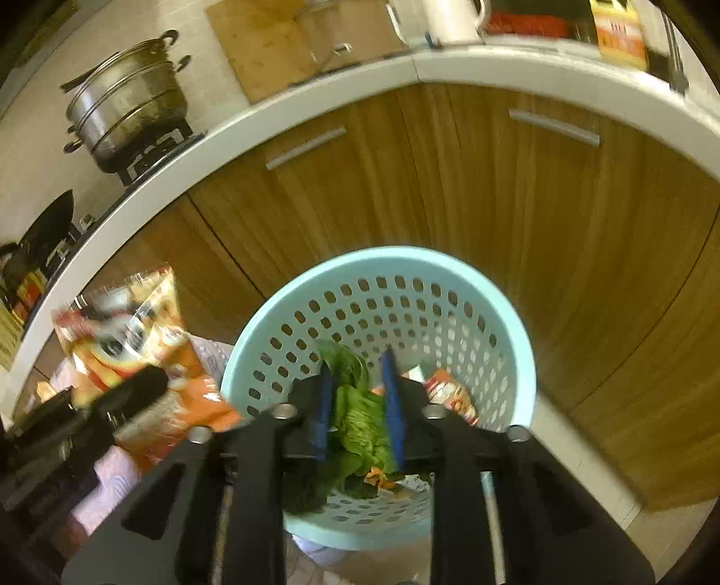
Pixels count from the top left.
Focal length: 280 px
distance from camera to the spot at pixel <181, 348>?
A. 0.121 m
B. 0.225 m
A
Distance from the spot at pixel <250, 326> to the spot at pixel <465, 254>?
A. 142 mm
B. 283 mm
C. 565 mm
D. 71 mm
C
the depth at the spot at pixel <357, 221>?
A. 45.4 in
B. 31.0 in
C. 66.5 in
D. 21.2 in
D
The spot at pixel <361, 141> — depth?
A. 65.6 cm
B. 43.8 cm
B
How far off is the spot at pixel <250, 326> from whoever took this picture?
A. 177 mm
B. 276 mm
B
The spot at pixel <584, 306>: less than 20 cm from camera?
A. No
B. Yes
A
